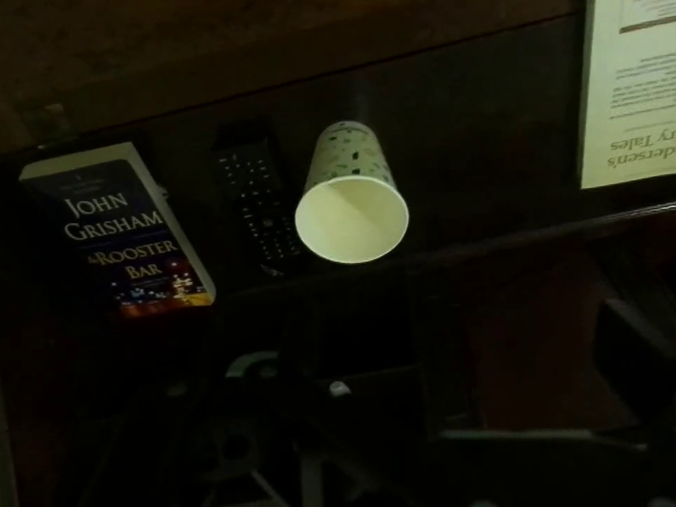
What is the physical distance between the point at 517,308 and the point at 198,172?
340 millimetres

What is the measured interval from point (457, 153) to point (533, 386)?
0.226 meters

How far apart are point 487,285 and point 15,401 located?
464 millimetres

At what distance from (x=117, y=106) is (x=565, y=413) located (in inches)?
18.19

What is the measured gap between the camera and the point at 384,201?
43.5 centimetres

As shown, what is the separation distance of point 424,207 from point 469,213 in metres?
0.049

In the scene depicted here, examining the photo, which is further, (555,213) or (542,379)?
(555,213)

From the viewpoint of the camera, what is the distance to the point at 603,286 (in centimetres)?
48.9

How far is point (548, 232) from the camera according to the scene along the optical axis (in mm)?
556

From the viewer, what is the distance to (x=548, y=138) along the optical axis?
1.588 ft

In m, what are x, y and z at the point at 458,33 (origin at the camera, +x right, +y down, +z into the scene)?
(0.099, -0.180, 0.419)

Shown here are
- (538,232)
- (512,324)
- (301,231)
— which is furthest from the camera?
(538,232)

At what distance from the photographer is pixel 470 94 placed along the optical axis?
45.4 centimetres

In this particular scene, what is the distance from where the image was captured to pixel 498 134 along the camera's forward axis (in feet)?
1.576

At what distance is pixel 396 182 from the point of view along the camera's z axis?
51.9 centimetres

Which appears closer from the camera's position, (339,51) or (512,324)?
(339,51)

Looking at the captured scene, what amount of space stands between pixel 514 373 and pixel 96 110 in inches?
17.25

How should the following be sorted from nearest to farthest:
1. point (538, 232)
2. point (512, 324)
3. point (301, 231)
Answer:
point (301, 231) → point (512, 324) → point (538, 232)

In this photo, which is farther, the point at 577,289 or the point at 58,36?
the point at 577,289

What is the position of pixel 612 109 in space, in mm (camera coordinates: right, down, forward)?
(243, -127, 447)

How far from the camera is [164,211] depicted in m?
0.517

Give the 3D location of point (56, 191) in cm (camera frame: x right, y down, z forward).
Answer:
(-25.9, -5.8, 49.1)

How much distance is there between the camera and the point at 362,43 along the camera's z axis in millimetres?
426
